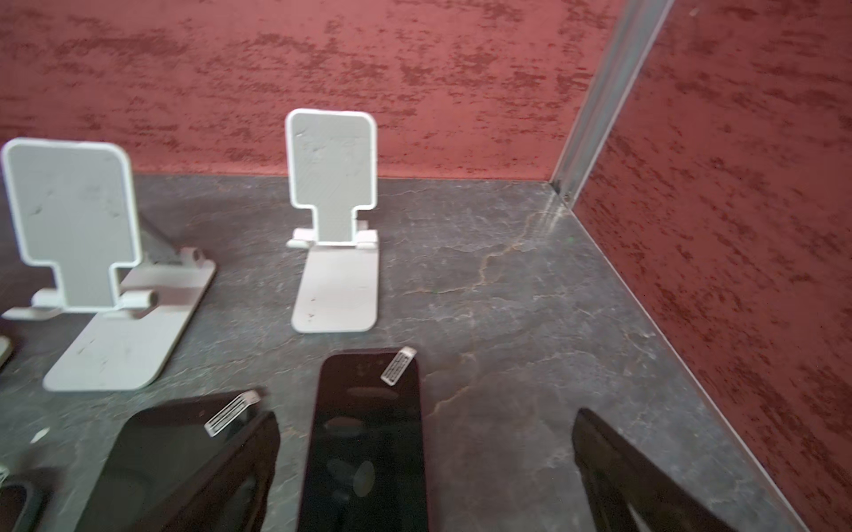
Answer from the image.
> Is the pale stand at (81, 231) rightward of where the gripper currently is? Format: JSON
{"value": false}
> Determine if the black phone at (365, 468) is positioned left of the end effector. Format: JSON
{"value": true}
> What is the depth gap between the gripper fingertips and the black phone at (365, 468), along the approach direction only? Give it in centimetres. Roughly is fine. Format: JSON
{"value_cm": 4}
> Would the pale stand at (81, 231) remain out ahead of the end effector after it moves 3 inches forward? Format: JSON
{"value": true}
